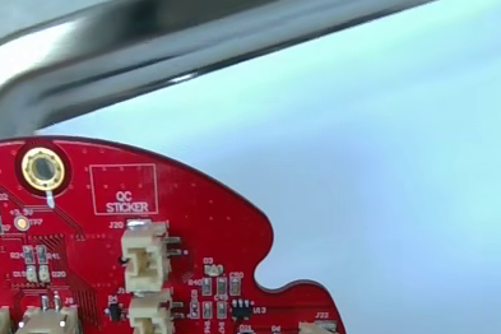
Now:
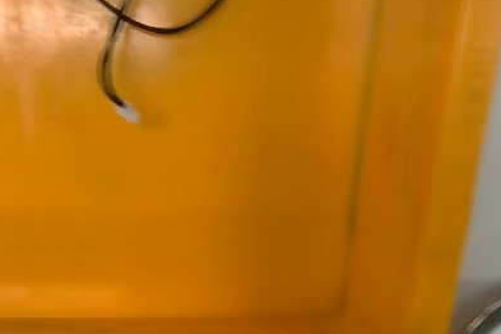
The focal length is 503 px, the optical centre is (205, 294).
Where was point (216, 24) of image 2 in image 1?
out of view
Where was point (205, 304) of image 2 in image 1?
out of view
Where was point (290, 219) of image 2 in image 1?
out of view
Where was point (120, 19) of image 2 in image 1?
out of view
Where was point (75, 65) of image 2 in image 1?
out of view
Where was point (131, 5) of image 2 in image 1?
out of view
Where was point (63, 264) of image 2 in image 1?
out of view
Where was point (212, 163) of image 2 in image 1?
out of view
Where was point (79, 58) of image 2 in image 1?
out of view
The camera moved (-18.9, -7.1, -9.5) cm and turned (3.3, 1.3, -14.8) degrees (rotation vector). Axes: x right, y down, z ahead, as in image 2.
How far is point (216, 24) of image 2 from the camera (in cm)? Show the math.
Same point in image 1: out of view, so can't triangulate
Depth ~ 21.2 cm
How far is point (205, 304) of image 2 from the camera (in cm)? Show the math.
Same point in image 1: out of view, so can't triangulate
Depth ~ 25.7 cm
